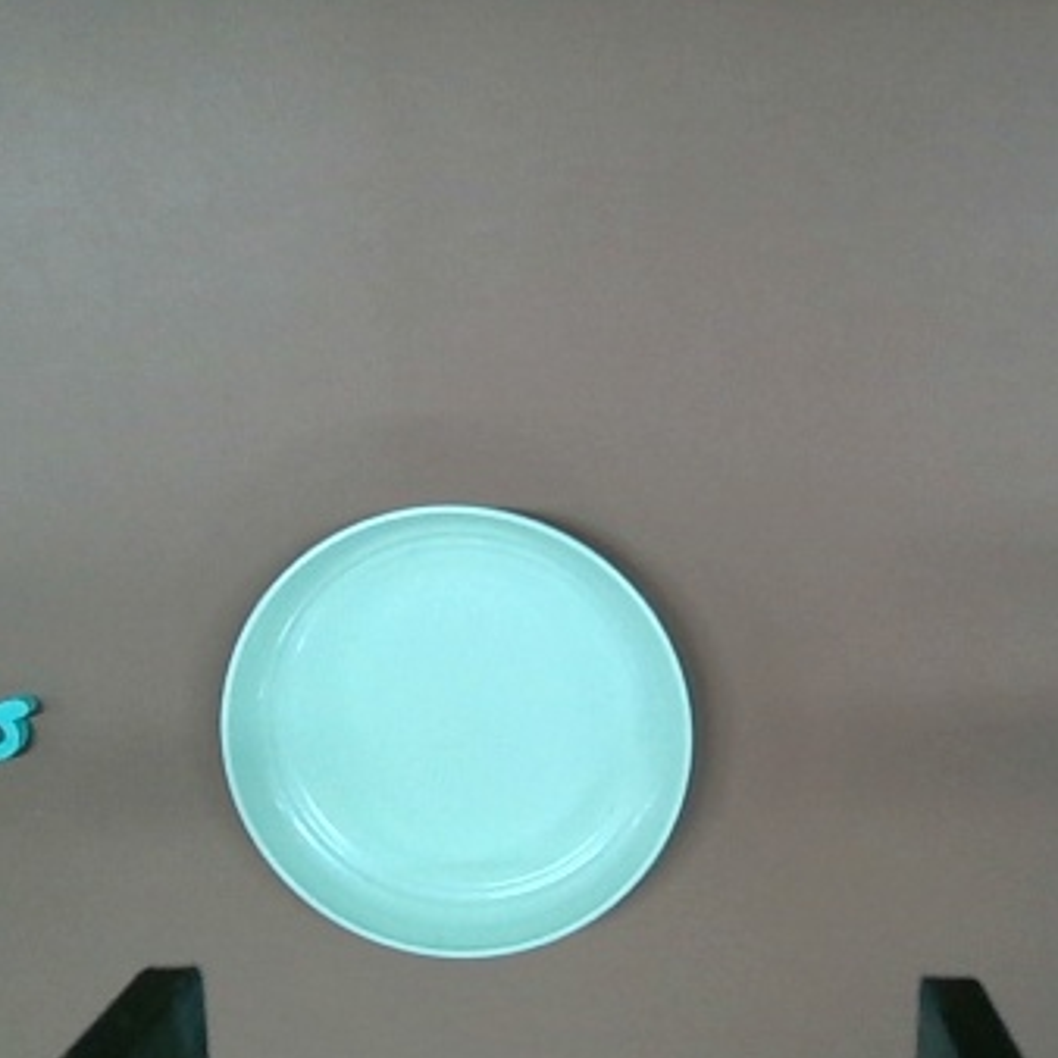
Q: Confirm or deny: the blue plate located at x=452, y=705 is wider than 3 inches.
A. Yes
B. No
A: A. Yes
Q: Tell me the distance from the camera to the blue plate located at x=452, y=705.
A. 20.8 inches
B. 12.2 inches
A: A. 20.8 inches
